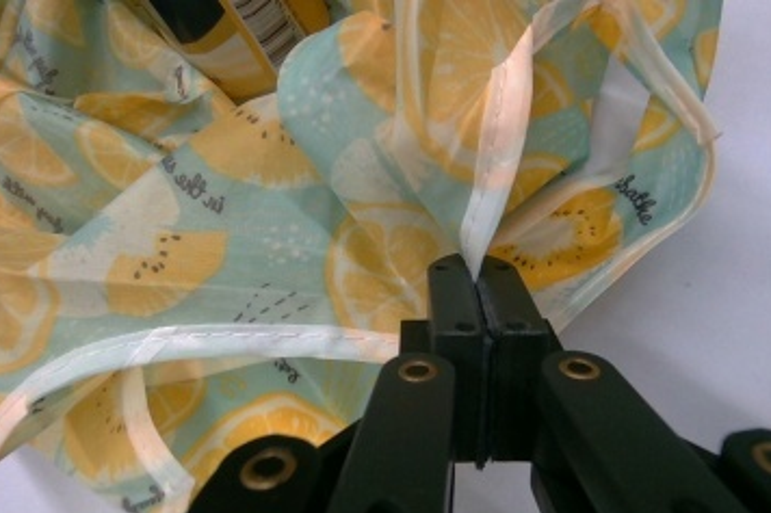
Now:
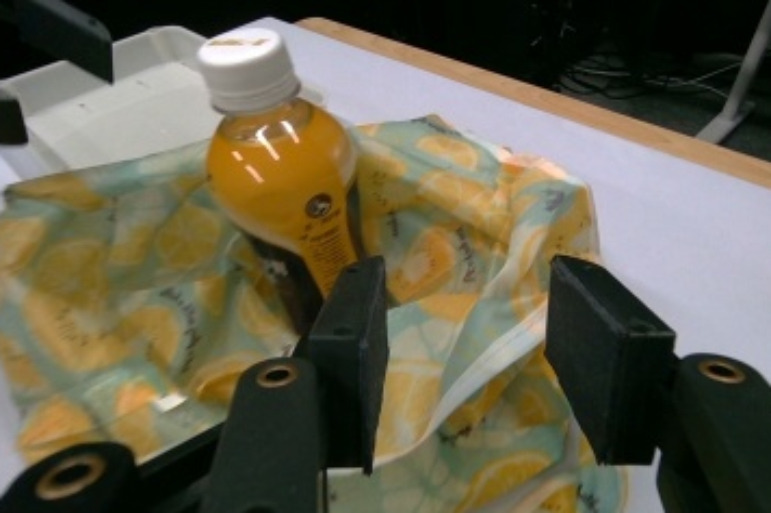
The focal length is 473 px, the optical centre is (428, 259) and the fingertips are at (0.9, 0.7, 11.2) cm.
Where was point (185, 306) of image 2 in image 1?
[28, 36]
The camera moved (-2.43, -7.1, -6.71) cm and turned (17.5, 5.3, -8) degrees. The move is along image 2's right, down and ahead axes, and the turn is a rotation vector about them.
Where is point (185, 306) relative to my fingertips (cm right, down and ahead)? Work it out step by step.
In image 1: (28, 36)
Lens distortion: small
Without the rotation = (28, 36) rotated by (-17.5, -5.3, 8) degrees = (22, 131)
Parallax in y = 131 - 306 = -175 px
Pixels from centre = 131 - 259 = -128 px
Depth = (focal length * move down - pixels from centre * move ahead) / parallax = (473 * (-7.1) - (-128) * (-6.71)) / (-175) = (-3358.3 - 858.88) / (-175) = -4217.18 / (-175) = 24.1 cm
Right of the camera = (x - centre x) * depth / focal length = (185 - 428) * 24.1 / 473 = -12.4 cm
Down from the camera = (y - centre y) * depth / focal length = (306 - 259) * 24.1 / 473 = 2.4 cm
From the fingertips = (right, down, depth) - fingertips = (-12.4, 2.4, 24.1) - (0.9, 0.7, 11.2) = (-13.3, 1.7, 12.9) cm
If I closed now, would that point be between the fingertips? no
